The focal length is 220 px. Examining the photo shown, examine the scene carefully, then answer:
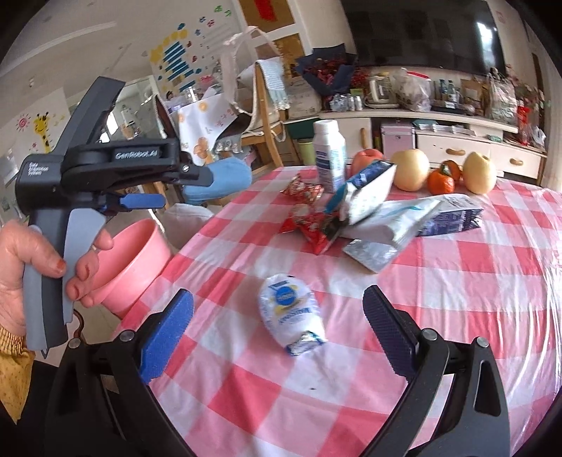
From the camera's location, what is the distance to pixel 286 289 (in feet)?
0.728

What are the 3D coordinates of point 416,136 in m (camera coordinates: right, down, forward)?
(0.854, -0.568, 1.033)

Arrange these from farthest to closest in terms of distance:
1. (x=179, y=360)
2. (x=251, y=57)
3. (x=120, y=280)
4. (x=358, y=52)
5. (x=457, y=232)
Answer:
1. (x=251, y=57)
2. (x=358, y=52)
3. (x=120, y=280)
4. (x=457, y=232)
5. (x=179, y=360)

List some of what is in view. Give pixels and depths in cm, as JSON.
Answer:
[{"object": "white wrapper", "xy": [292, 316], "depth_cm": 18.9}]

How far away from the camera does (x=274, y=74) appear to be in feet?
3.723

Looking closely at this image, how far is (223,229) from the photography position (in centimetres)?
38.8

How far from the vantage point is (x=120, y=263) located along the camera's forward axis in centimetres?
39.8

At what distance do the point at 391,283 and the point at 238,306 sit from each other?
0.179 m

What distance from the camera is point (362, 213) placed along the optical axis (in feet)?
0.820

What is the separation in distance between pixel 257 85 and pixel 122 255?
3.903 feet

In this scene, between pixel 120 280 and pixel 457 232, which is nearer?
pixel 457 232

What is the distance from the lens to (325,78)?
1119 millimetres

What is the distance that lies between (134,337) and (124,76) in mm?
4849

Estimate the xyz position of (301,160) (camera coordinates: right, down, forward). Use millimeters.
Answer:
(193, -565, 1703)

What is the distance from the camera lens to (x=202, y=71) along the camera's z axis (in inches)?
66.39

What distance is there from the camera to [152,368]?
62 mm

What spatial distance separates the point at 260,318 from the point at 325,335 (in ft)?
0.239

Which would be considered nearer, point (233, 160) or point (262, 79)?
point (233, 160)
